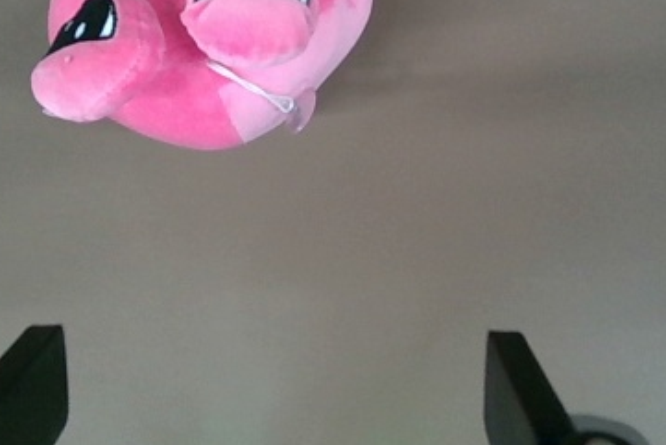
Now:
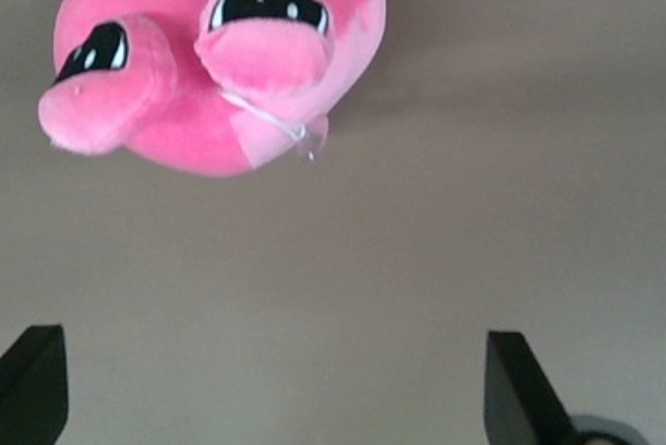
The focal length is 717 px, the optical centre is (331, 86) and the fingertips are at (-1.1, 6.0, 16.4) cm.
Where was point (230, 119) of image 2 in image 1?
[219, 91]
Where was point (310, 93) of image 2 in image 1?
[295, 62]
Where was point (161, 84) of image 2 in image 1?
[149, 52]
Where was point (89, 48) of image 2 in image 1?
[79, 21]
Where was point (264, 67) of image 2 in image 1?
[248, 35]
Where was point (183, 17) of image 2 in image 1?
out of view
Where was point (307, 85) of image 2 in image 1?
[290, 54]
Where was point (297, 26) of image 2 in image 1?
out of view
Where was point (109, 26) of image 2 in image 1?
out of view
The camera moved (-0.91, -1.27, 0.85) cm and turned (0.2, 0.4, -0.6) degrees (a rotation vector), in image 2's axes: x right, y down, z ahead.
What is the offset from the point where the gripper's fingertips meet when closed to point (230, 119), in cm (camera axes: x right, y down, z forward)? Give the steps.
In image 1: (219, 91)
Lens distortion: small
With the camera's turn undone = (219, 91) rotated by (-0.2, -0.4, 0.6) degrees = (214, 92)
Parallax in y = 92 - 119 = -27 px
Pixels from centre = 92 - 86 = 6 px
Depth = (focal length * move down - pixels from centre * move ahead) / parallax = (717 * (-1.27) - 6 * 0.85) / (-27) = (-910.59 - 5.1) / (-27) = -915.69 / (-27) = 33.9 cm
Right of the camera = (x - centre x) * depth / focal length = (230 - 331) * 33.9 / 717 = -4.8 cm
Down from the camera = (y - centre y) * depth / focal length = (119 - 86) * 33.9 / 717 = 1.6 cm
Offset = (right, down, depth) - fingertips = (-4.8, 1.6, 33.9) - (-1.1, 6.0, 16.4) = (-3.7, -4.4, 17.5) cm
Would the fingertips close on that exact spot? no
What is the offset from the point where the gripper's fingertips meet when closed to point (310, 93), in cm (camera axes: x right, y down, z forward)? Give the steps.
In image 1: (295, 62)
Lens distortion: small
With the camera's turn undone = (295, 62) rotated by (-0.2, -0.4, 0.6) degrees = (290, 64)
Parallax in y = 64 - 93 = -29 px
Pixels from centre = 64 - 86 = -22 px
Depth = (focal length * move down - pixels from centre * move ahead) / parallax = (717 * (-1.27) - (-22) * 0.85) / (-29) = (-910.59 - (-18.7)) / (-29) = -891.89 / (-29) = 30.8 cm
Right of the camera = (x - centre x) * depth / focal length = (310 - 331) * 30.8 / 717 = -0.9 cm
Down from the camera = (y - centre y) * depth / focal length = (93 - 86) * 30.8 / 717 = 0.3 cm
Offset = (right, down, depth) - fingertips = (-0.9, 0.3, 30.8) - (-1.1, 6.0, 16.4) = (0.2, -5.7, 14.4) cm
Would the fingertips close on that exact spot? no
